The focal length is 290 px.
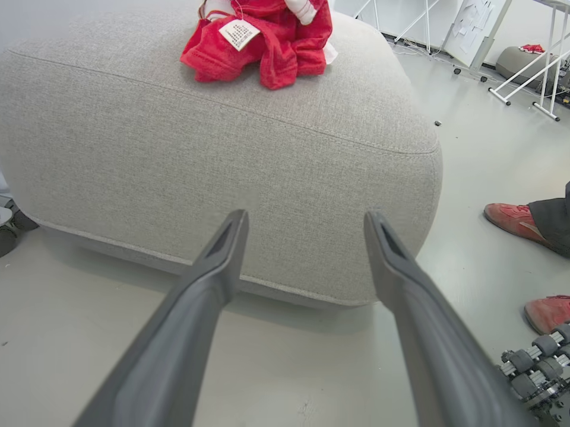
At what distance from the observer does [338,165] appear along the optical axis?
284mm

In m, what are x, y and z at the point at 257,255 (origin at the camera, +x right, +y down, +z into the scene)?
(-0.032, 0.050, 0.348)

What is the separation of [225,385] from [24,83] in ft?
1.385

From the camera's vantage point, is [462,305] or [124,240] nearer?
[124,240]

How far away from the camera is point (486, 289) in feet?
1.976

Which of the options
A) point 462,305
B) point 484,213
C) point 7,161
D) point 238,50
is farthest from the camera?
point 484,213

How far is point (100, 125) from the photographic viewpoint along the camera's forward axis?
0.290 meters

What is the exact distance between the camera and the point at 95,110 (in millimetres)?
287

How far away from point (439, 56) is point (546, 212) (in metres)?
2.509

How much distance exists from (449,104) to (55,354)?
190.0 cm

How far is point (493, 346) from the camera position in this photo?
1.654 feet

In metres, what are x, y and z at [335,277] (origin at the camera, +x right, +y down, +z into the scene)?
(0.061, 0.077, 0.352)

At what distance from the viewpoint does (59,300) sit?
42.9 centimetres

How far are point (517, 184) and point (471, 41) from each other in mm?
1828

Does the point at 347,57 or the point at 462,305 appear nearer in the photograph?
the point at 347,57

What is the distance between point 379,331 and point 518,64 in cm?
311.3

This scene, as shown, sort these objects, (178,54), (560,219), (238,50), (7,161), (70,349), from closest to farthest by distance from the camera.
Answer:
(238,50)
(178,54)
(7,161)
(70,349)
(560,219)

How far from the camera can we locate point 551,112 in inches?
76.59

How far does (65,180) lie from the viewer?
13.05 inches

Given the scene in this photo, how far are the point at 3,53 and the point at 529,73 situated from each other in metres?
3.320

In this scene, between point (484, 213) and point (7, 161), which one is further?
point (484, 213)

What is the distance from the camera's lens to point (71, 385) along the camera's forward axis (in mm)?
357

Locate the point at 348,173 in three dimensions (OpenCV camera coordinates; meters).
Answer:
(0.063, -0.040, 0.286)
